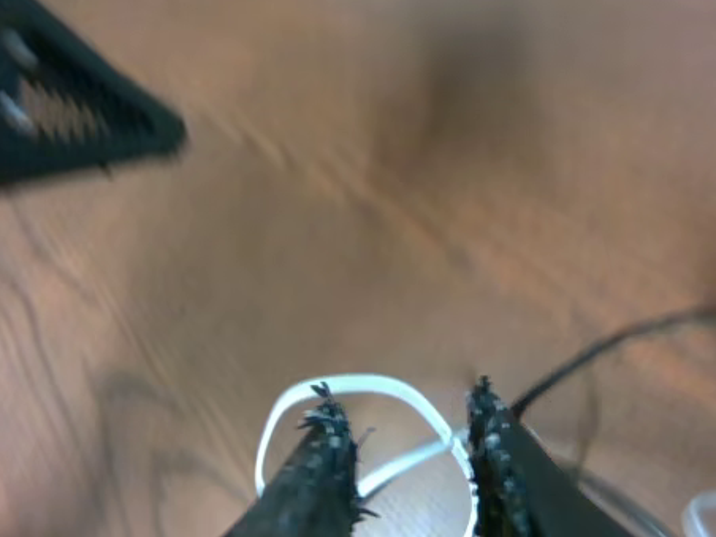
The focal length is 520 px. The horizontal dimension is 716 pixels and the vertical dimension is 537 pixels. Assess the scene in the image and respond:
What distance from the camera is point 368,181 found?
0.352 metres

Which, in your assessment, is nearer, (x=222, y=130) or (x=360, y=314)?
(x=360, y=314)

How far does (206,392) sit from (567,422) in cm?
23.0

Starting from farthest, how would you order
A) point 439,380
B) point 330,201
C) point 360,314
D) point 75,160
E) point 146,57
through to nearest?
point 146,57, point 330,201, point 360,314, point 439,380, point 75,160

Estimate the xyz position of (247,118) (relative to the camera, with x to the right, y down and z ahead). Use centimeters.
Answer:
(-9.2, -12.8, 44.2)

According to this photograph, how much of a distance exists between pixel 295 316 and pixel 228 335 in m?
0.055

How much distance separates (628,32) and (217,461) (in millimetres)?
365

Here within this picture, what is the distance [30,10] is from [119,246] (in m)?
0.325

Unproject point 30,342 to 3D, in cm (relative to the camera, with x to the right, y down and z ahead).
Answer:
(-28.5, 6.5, 46.9)

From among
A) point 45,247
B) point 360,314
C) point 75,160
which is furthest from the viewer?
point 45,247

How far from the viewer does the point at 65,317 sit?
459 mm

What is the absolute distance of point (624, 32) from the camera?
298mm

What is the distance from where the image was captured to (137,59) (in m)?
0.578

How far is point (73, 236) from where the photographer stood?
0.500m

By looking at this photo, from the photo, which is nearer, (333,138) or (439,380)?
(439,380)

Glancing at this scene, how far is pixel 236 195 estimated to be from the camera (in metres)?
0.411

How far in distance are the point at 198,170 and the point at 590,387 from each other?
1.156ft

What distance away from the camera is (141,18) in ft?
2.001

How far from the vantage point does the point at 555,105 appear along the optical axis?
303 mm

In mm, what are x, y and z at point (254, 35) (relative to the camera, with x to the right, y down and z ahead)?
(-96, -218, 485)

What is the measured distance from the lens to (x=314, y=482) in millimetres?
73

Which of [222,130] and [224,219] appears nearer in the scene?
[224,219]

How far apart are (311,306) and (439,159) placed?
126mm
